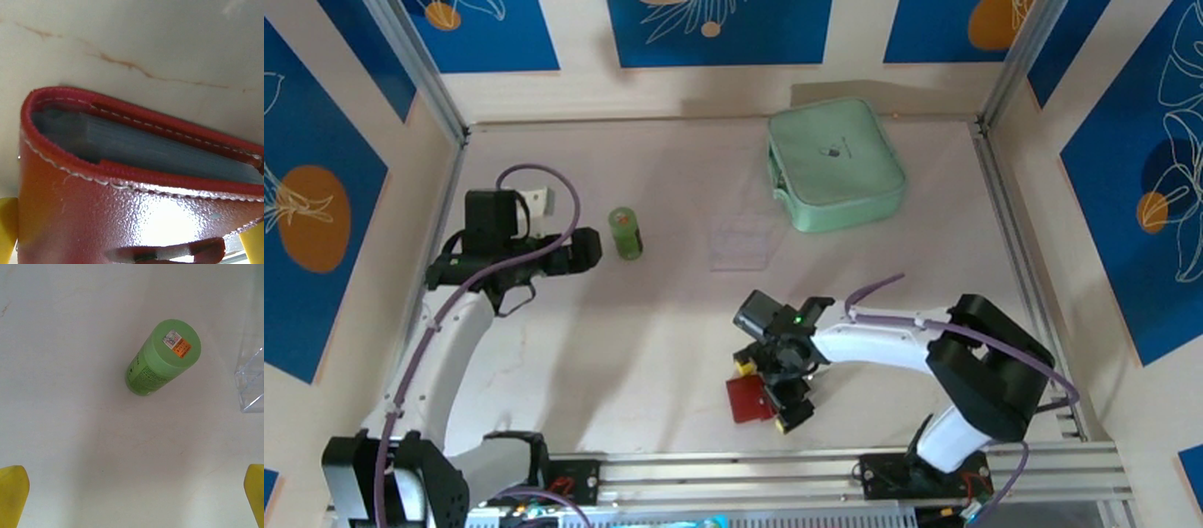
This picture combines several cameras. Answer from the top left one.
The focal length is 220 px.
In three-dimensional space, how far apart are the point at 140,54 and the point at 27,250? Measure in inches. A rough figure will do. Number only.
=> 3
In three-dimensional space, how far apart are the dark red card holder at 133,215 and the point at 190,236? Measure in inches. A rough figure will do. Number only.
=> 1
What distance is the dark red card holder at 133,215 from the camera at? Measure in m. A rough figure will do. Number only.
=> 0.06
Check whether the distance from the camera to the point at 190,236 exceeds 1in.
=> Yes
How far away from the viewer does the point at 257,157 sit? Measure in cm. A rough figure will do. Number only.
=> 7
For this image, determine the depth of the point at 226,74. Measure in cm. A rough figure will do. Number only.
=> 5
